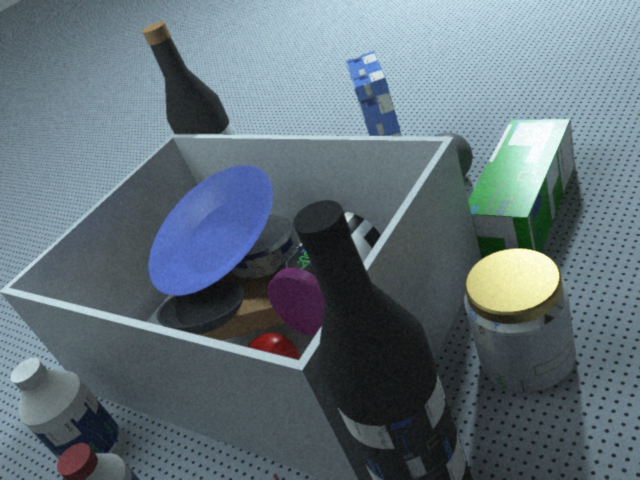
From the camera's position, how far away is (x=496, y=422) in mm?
586

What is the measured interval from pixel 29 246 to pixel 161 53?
0.500 metres

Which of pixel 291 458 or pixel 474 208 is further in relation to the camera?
pixel 474 208

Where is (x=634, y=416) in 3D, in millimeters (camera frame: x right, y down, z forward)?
(262, 147, 549)

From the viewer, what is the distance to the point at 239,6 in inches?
73.10

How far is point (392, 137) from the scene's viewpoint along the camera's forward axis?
0.686 metres

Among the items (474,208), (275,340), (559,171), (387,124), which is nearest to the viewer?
(275,340)

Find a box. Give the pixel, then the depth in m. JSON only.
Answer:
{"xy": [523, 186], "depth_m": 0.719}

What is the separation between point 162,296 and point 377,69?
1.335 ft

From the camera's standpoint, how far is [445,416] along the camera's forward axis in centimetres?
47.0

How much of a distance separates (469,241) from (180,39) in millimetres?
1329

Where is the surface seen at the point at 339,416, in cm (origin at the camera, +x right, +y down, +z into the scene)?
(1.5, 14.0, 52.2)

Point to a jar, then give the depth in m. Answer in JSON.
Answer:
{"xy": [520, 319], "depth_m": 0.542}

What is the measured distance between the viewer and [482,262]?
595 mm

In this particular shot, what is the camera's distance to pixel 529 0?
126.0 centimetres

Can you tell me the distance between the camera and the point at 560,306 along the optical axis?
55.1cm

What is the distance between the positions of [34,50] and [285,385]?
211.2 centimetres

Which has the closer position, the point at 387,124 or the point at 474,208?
the point at 474,208

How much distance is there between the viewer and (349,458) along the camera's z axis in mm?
542
